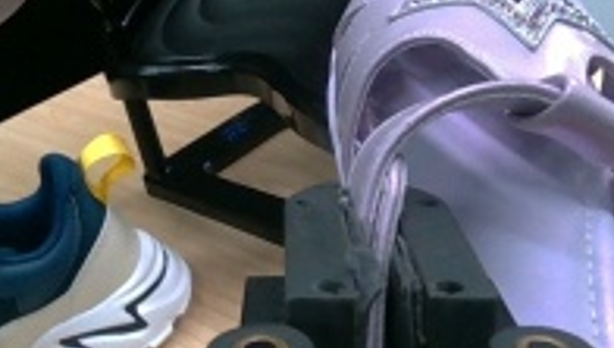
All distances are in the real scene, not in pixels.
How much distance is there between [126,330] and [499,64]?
0.270m

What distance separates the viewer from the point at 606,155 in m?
0.111

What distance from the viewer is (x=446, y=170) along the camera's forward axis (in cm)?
13.4

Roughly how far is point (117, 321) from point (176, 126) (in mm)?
277

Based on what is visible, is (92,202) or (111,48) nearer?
(92,202)

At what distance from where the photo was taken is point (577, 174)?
0.429 feet

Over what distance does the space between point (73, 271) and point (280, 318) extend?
25.9 cm

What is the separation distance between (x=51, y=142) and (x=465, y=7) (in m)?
0.536

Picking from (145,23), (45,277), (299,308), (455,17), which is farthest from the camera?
(145,23)

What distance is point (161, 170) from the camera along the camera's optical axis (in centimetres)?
48.8

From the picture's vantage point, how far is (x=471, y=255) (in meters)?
0.085

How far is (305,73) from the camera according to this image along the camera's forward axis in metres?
0.341

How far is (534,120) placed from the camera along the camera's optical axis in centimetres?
10.6

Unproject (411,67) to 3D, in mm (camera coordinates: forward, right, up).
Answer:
(133, 20, 21)

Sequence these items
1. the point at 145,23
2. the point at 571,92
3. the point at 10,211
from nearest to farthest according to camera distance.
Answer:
the point at 571,92
the point at 10,211
the point at 145,23

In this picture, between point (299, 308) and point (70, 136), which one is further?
point (70, 136)

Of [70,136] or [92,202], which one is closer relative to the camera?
[92,202]

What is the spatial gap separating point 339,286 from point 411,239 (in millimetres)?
14

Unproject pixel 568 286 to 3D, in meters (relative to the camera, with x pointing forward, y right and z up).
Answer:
(0.117, 0.045, -0.020)

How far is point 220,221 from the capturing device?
0.444 meters

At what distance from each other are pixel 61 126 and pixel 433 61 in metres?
0.562

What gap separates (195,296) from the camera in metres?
0.386

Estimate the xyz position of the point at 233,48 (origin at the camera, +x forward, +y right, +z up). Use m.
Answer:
(0.383, -0.041, 0.070)
